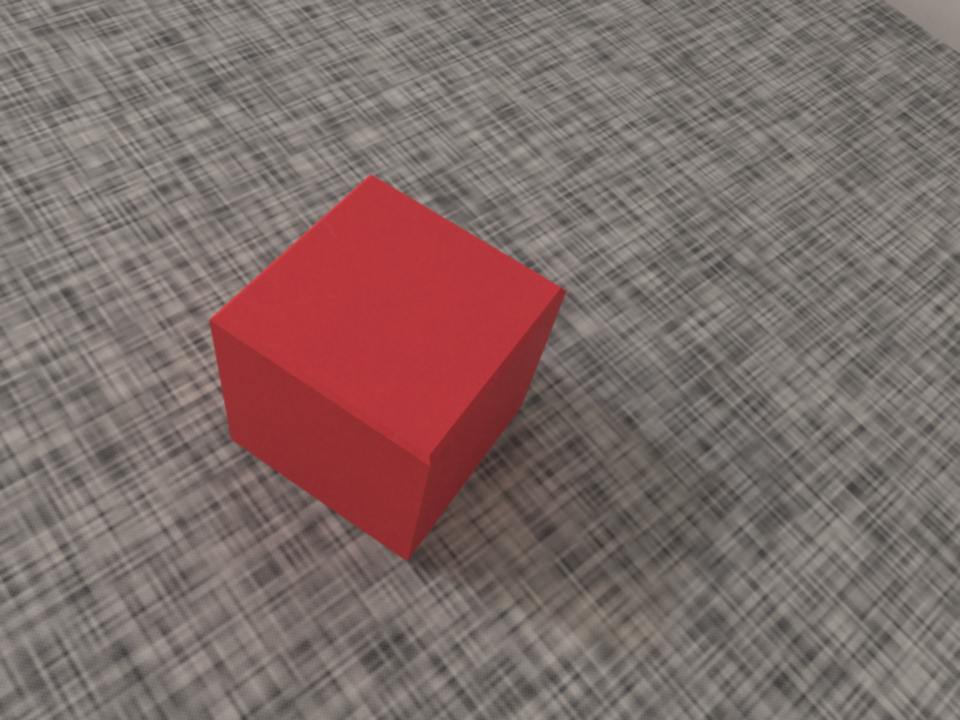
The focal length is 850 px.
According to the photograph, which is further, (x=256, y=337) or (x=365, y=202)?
(x=365, y=202)

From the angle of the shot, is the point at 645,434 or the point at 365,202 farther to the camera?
the point at 645,434

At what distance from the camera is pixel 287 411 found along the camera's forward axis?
0.195 m

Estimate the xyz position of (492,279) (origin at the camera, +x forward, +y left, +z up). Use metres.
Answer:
(0.201, -0.003, 0.019)

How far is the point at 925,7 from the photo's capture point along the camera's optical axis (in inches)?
16.38

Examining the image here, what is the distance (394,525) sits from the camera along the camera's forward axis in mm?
206

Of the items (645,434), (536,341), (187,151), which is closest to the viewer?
(536,341)

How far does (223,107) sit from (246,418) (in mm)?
140

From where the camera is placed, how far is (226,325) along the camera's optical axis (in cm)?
18.3

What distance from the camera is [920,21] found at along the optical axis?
0.421 m

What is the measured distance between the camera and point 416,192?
29.2 cm

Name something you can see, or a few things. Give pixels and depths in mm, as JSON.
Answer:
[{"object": "cube", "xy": [382, 359], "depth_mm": 184}]

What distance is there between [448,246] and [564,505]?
0.081m

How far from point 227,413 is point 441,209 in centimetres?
11.0

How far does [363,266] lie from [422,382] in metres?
0.034

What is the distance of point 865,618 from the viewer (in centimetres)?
23.2

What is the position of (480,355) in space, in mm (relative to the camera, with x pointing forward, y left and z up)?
(188, 0, 1)

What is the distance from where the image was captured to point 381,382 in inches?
7.11
